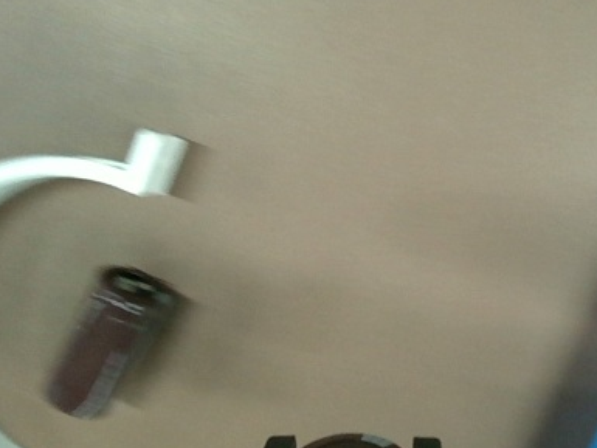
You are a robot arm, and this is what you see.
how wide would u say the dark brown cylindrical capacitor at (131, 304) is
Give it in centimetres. approx. 2.6 cm
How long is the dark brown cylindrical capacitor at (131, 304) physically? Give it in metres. approx. 0.066 m
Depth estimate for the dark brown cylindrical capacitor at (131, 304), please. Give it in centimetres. approx. 24.1 cm
